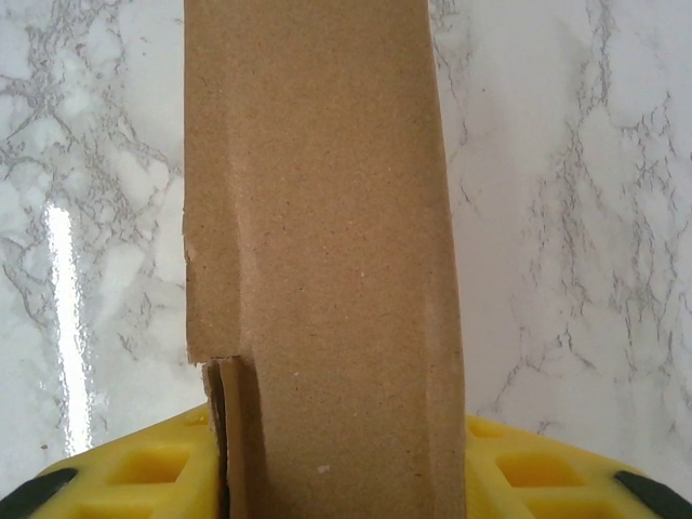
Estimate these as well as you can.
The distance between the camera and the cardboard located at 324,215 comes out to 7.7 cm.
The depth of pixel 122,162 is 23.8 cm.
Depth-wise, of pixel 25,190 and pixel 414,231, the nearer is pixel 414,231.
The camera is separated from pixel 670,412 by 25.7 cm.
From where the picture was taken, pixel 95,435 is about 21.0 cm away.
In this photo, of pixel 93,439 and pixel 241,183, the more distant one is pixel 93,439.
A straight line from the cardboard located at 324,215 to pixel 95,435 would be 20.3 cm long.
